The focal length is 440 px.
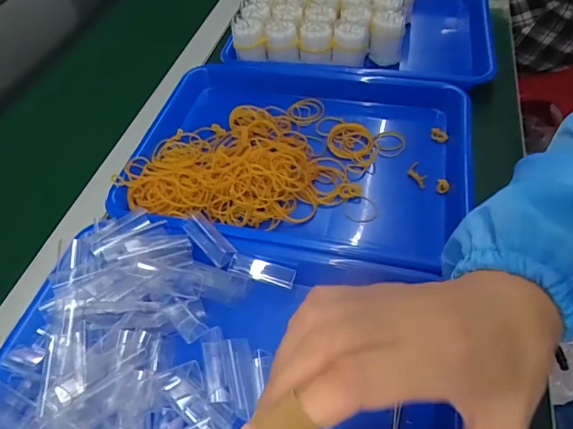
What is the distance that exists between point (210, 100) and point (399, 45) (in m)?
0.243

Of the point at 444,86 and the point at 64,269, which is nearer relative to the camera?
the point at 64,269

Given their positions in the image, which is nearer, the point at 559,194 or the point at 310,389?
the point at 310,389

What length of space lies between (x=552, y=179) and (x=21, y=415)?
1.226 feet

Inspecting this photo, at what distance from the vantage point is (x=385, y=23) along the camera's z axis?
0.516m

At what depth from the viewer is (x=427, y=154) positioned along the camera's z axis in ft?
1.511

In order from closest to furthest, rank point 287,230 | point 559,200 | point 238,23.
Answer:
point 559,200, point 287,230, point 238,23

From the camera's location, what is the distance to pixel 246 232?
1.234 feet

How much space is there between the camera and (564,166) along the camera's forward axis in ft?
0.934

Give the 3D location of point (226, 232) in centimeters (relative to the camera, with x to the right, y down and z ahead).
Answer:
(-5.1, 1.6, 37.7)

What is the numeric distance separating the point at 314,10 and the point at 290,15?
0.102ft

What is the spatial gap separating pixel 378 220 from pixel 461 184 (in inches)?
3.52

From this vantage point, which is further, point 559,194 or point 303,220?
point 303,220

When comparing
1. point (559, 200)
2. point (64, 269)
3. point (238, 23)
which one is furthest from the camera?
point (238, 23)

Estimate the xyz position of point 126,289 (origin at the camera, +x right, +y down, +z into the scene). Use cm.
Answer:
(-12.4, 5.8, 34.3)

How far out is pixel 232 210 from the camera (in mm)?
413

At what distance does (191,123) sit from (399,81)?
0.270 metres

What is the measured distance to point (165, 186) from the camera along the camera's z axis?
416 mm

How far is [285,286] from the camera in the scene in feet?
1.202

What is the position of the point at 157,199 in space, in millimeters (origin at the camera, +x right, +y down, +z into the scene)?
(-120, -14, 409)

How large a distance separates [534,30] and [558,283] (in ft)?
2.849

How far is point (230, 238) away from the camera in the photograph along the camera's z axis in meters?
0.371

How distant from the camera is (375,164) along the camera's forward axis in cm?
45.2
